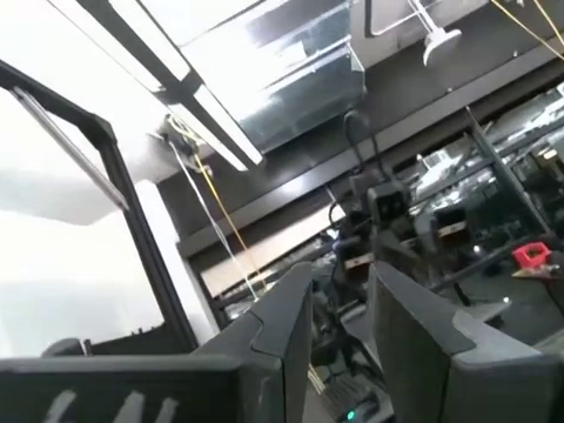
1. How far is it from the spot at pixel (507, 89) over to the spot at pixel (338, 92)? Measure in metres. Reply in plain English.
The direct distance between the spot at pixel (507, 89) and the spot at pixel (338, 92) works out to 1.629 m.
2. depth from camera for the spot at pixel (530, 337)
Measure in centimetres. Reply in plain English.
In this image, the depth of the spot at pixel (530, 337) is roughly 317.4 cm.
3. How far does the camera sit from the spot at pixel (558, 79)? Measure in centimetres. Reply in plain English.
The range from the camera to the spot at pixel (558, 79) is 340.6 cm.
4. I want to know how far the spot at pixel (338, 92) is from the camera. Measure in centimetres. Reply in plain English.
From the viewpoint of this photo, the spot at pixel (338, 92) is 329.8 cm away.
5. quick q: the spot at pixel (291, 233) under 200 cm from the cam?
No.
